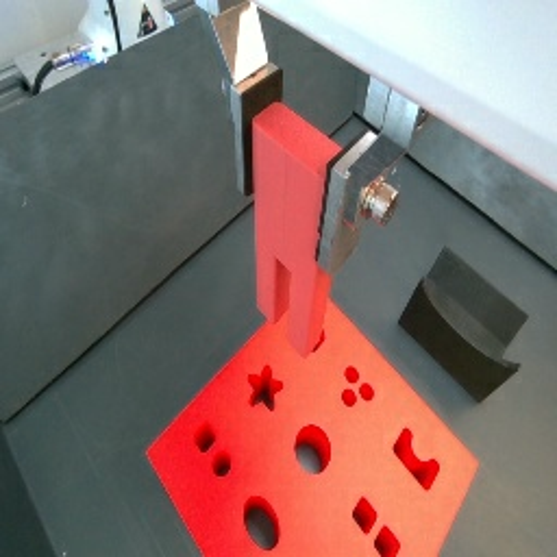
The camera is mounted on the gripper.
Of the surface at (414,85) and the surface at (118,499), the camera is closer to the surface at (414,85).
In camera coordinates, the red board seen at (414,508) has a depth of 31.1 cm.
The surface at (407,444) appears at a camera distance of 34.6 cm.
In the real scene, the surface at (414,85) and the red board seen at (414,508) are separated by 32.0 cm, point to point.
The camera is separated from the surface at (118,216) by 41.6 cm.
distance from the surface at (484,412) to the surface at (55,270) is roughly 51.5 cm
